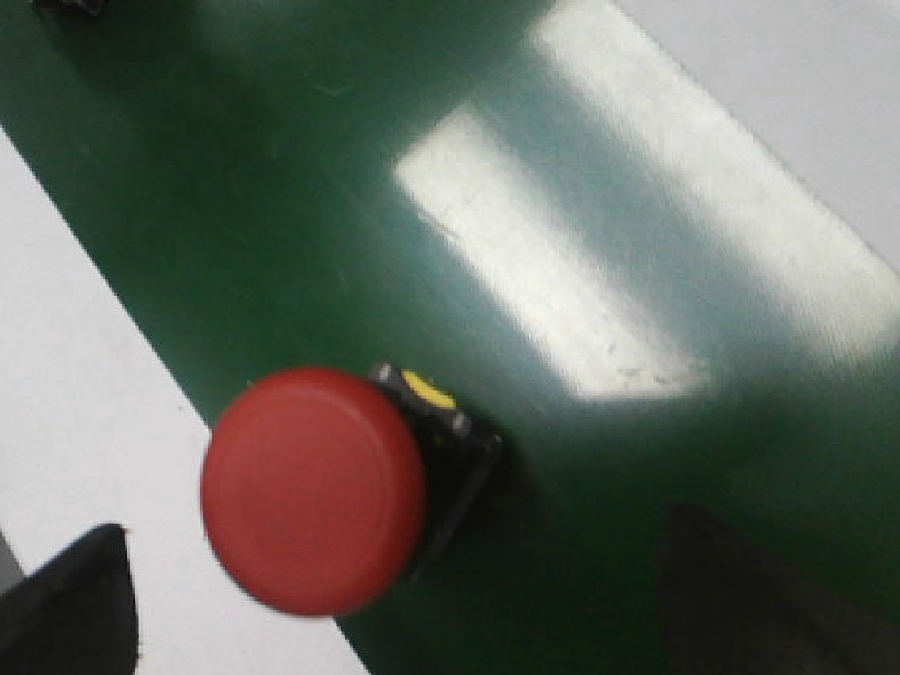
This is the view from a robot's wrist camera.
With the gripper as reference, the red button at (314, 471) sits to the left.
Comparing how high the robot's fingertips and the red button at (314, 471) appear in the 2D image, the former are lower.
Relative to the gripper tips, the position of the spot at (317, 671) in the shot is lower.
